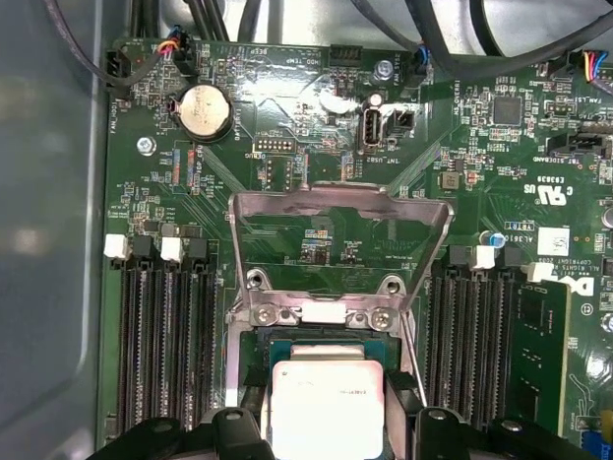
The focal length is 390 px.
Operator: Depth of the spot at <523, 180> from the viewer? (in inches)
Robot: 6.4 inches
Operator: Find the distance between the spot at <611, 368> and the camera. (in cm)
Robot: 16.2 centimetres
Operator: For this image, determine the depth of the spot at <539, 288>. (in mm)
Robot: 141 millimetres
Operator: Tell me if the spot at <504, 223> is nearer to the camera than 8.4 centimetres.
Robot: No
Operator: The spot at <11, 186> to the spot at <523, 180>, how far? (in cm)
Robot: 18.2 centimetres
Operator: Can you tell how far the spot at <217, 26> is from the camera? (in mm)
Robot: 170 millimetres
